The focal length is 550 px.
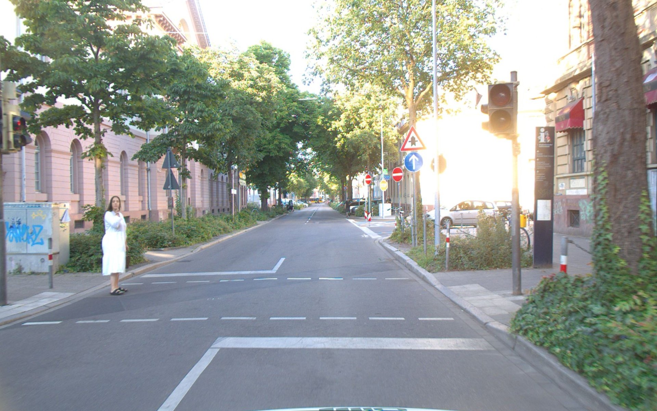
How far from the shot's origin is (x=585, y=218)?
58.5ft

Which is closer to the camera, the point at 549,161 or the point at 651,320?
the point at 651,320

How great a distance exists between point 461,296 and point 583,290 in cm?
315

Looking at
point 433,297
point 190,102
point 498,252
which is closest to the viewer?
point 433,297

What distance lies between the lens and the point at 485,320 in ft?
24.2

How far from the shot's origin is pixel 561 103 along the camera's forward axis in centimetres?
1977

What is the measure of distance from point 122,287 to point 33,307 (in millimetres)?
1814

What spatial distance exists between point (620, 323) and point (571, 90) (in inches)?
645

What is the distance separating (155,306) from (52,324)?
160 cm

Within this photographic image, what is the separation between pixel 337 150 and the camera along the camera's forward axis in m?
59.0

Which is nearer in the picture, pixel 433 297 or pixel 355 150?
pixel 433 297

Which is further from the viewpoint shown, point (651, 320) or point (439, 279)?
point (439, 279)

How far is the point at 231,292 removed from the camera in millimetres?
9754

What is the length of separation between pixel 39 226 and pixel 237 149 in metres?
22.1

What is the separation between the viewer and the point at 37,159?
22.9 metres

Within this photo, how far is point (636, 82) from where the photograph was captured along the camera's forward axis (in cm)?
494

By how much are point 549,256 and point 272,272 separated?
591cm

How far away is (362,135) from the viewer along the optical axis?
47.3 metres

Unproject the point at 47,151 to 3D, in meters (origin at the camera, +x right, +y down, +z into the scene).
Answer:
(-11.93, -2.01, 22.98)

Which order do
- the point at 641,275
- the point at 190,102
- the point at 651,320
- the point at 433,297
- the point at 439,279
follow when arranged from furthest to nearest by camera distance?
the point at 190,102 > the point at 439,279 > the point at 433,297 > the point at 641,275 > the point at 651,320

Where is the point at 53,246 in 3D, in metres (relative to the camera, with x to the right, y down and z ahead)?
(-6.21, 0.93, 12.25)

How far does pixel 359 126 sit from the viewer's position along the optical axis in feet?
170

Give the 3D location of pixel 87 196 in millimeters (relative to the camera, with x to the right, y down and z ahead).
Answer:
(-11882, -275, 26667)
